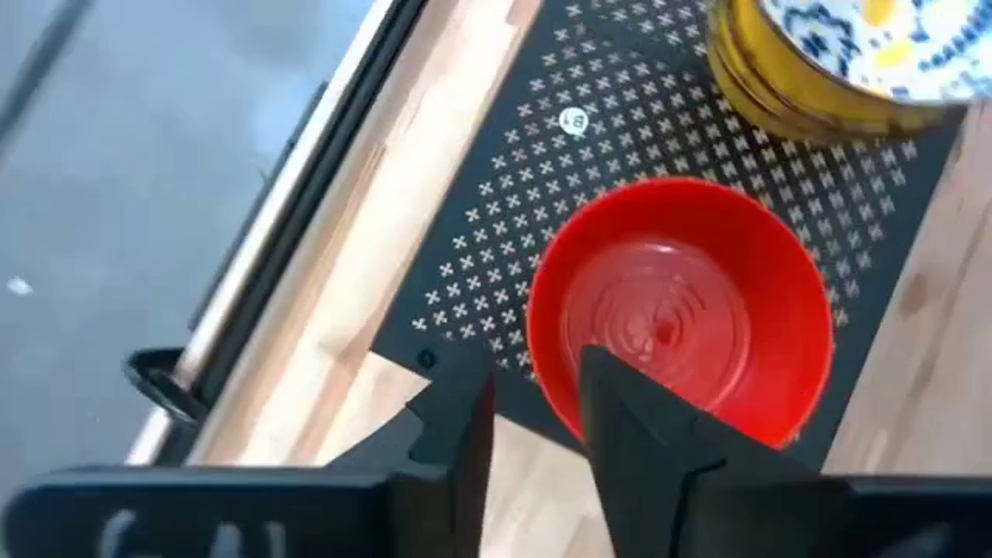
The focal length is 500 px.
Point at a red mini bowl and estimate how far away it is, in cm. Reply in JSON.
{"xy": [676, 279], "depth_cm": 23.7}
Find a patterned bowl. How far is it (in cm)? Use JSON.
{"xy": [901, 47], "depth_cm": 22.5}
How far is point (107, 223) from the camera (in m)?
1.34
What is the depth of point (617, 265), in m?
0.24
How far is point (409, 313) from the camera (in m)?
0.26
